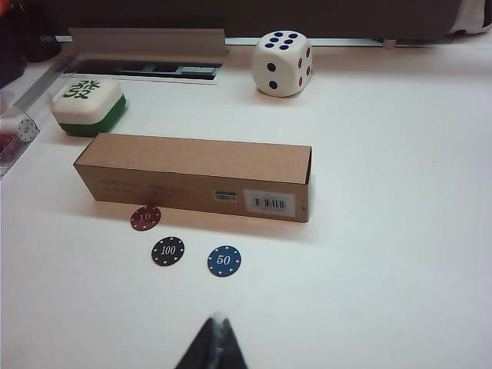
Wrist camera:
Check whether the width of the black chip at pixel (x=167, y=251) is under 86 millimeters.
yes
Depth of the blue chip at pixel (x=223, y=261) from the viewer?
about 394 millimeters
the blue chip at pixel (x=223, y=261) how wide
about 39 millimeters
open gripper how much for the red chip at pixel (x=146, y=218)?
about 40 millimeters
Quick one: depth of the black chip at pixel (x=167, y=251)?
about 412 millimeters
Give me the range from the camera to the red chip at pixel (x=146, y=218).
about 450 millimeters
